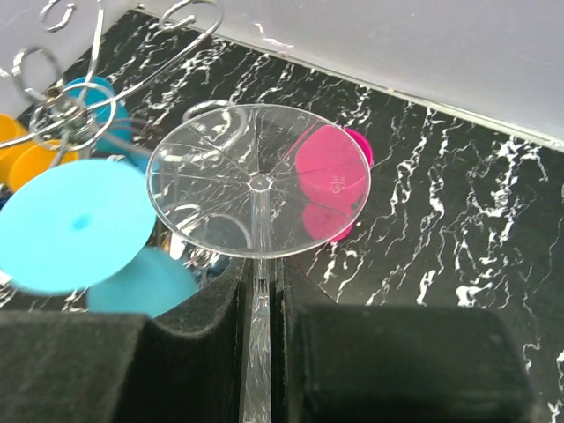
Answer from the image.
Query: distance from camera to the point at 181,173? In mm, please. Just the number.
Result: 149
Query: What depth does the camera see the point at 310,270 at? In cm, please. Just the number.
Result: 49.6
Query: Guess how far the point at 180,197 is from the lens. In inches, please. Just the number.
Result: 5.5
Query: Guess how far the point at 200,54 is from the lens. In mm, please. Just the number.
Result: 711
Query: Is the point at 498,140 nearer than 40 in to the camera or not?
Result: Yes
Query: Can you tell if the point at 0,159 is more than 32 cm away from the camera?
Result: Yes
